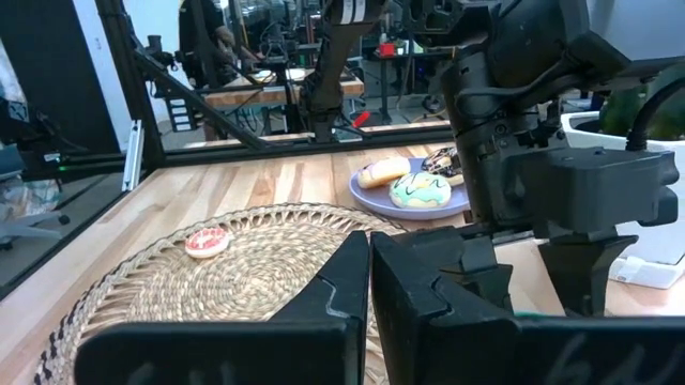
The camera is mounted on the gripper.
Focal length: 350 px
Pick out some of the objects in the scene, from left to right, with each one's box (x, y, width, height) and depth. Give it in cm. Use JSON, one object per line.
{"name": "round woven placemat", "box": [34, 203, 372, 181], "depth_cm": 40.8}
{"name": "donut", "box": [185, 228, 47, 31], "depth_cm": 40.5}
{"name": "purple plate", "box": [349, 158, 120, 62], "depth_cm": 50.1}
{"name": "donut", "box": [357, 157, 54, 32], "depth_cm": 52.1}
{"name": "donut", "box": [390, 172, 62, 37], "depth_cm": 47.0}
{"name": "green plant", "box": [599, 63, 86, 77], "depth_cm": 31.4}

